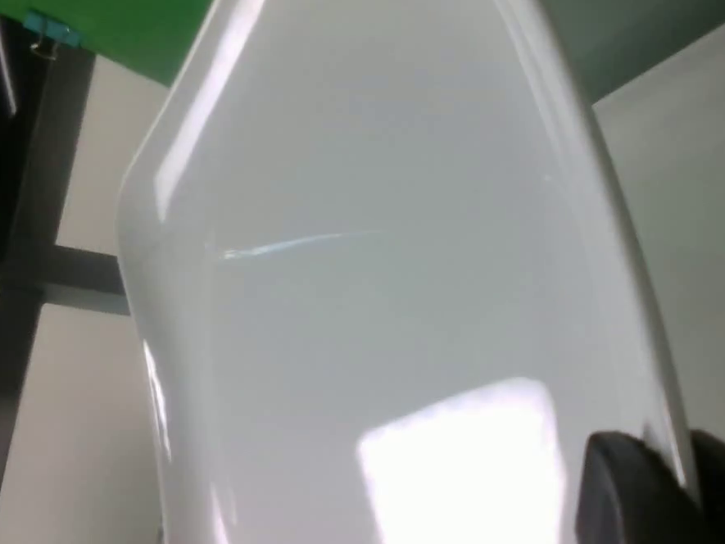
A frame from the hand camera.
What's the distance from my viewpoint to the spot at (101, 369)?
1.56 m
What's the distance from my viewpoint to the spot at (713, 319)?
0.28 m
What's the distance from my viewpoint to the spot at (66, 314)?
1.55 m
What's the distance from my viewpoint to the spot at (69, 174)?
1.51 m
What's the distance from my viewpoint to the spot at (712, 238)?
0.29 m
What's the distance from my viewpoint to the spot at (53, 165)?
1.49 m
please estimate depth for the spot at (618, 123)
0.32 m
